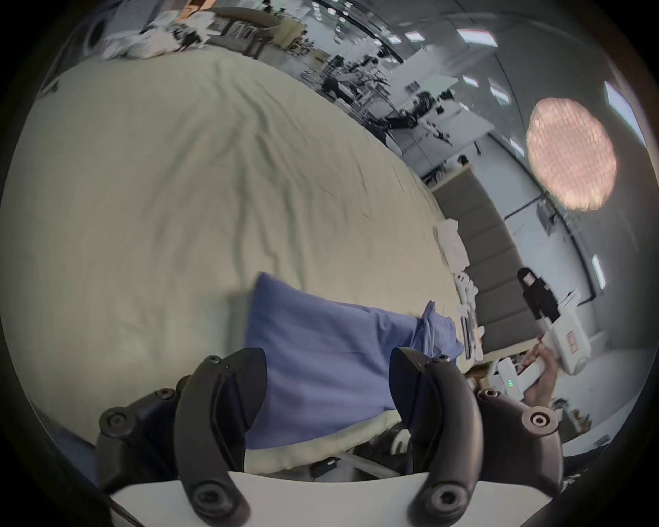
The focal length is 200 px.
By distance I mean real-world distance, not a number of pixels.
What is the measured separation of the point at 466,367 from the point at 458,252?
454 millimetres

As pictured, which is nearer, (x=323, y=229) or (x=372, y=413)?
(x=372, y=413)

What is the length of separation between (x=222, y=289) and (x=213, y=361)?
0.089 m

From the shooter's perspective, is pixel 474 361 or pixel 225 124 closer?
pixel 225 124

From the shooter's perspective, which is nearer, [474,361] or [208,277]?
[208,277]

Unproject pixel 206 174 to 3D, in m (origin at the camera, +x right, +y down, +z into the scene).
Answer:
(-0.143, -0.104, 0.181)

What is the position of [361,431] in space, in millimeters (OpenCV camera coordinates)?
(38, 202, 176)

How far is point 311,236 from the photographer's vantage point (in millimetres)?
252

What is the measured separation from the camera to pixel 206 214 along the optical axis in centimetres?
16.6

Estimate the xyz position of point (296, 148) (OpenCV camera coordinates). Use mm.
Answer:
(-63, -218, 324)

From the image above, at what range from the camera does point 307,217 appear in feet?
0.861

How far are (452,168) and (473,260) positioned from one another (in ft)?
9.260

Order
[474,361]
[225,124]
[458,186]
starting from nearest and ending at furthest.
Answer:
[225,124], [474,361], [458,186]

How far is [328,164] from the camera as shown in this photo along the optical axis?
1.229 feet

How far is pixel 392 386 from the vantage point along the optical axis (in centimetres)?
9.7

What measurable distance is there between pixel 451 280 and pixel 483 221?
0.578 metres

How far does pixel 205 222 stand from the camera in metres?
0.162

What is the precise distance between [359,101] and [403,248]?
4.577m

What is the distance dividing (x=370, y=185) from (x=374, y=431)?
0.511m

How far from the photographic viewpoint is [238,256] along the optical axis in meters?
0.173

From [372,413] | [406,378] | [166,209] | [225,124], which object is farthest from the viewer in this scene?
[225,124]

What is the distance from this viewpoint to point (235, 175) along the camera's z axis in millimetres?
208

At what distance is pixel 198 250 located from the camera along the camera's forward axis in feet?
0.487
